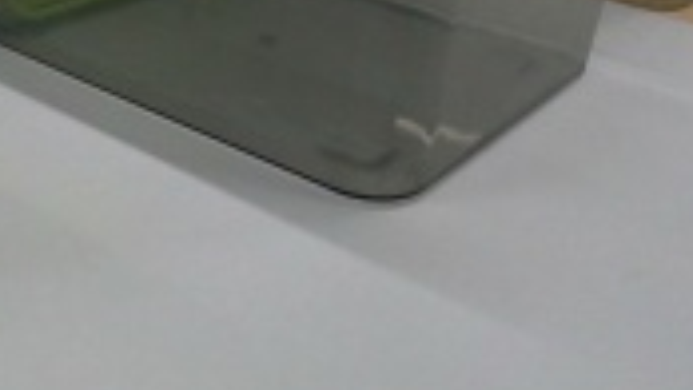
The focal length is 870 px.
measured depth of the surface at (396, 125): 25.7 cm.
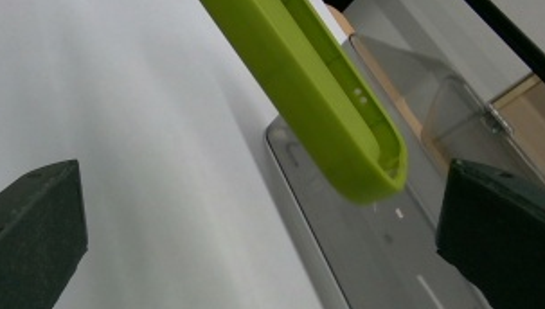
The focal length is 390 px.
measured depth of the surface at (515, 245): 8.0 cm.
